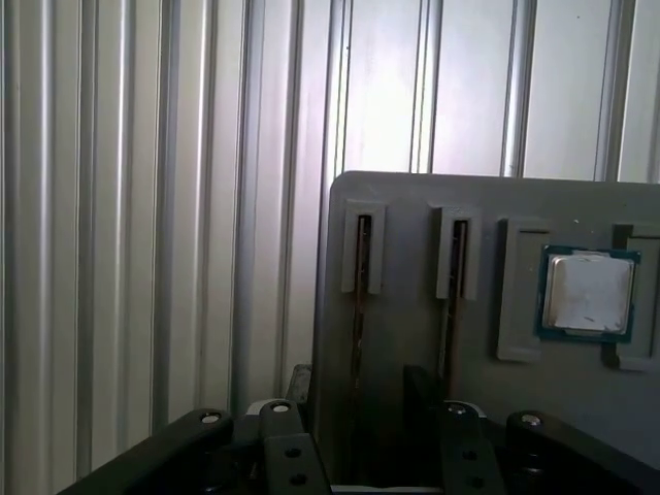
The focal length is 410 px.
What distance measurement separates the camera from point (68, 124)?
0.635 feet

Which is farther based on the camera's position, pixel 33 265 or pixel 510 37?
pixel 33 265

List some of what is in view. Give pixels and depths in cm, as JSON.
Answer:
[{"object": "worktop", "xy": [156, 206], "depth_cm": 19.2}, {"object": "ram", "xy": [358, 299], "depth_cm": 17.5}, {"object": "processor chip", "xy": [587, 292], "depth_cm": 15.7}, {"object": "holder", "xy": [413, 206], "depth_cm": 17.2}]

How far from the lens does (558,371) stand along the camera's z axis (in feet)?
0.562

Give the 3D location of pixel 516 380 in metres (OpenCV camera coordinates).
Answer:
(0.079, 0.055, 0.173)

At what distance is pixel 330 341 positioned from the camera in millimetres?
181

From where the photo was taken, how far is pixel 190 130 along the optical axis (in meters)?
0.188

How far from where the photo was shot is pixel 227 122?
7.33 inches

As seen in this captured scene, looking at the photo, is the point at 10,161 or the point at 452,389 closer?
the point at 452,389

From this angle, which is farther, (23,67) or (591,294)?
(23,67)

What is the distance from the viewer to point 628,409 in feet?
0.556

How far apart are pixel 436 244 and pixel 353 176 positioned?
0.046 metres

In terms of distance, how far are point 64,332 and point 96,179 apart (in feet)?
0.254

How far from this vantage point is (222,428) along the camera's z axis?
0.100m

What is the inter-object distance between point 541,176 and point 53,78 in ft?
0.754

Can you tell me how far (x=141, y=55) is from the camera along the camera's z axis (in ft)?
0.618

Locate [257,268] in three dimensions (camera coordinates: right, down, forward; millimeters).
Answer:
(-34, 8, 189)

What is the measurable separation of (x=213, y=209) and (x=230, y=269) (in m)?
0.029
